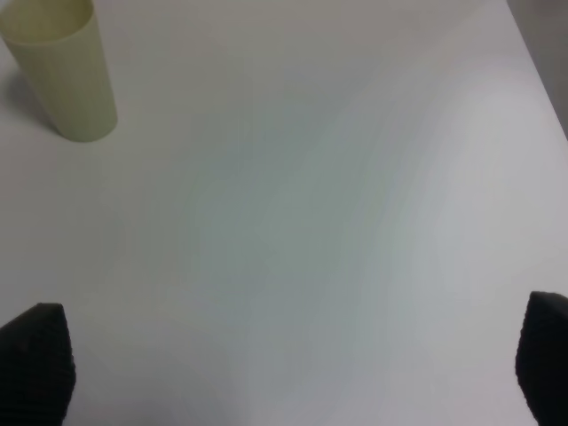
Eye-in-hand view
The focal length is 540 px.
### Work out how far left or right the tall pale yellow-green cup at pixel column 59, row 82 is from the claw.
0.160 m left

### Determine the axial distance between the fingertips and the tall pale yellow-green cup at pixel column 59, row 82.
about 0.315 m

